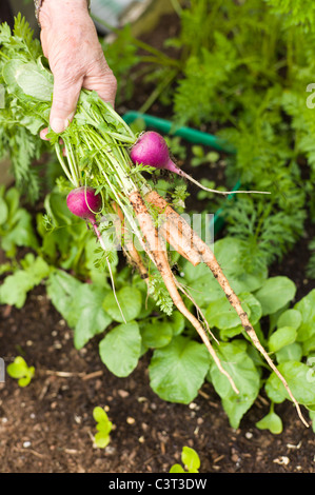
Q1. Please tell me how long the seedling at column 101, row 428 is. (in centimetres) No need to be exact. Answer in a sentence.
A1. From one end to the other, the seedling at column 101, row 428 is roughly 5 cm.

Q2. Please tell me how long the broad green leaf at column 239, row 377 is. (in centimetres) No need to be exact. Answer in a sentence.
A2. From one end to the other, the broad green leaf at column 239, row 377 is roughly 10 cm.

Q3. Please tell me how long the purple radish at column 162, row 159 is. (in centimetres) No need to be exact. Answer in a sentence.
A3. From one end to the other, the purple radish at column 162, row 159 is roughly 15 cm.

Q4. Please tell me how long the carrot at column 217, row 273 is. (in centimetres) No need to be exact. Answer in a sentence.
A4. From one end to the other, the carrot at column 217, row 273 is roughly 30 cm.

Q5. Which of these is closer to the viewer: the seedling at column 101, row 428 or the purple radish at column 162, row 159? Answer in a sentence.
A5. Of the purple radish at column 162, row 159 and the seedling at column 101, row 428, the one nearer the lens is the purple radish.

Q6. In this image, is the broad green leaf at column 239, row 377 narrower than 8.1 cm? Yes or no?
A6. yes

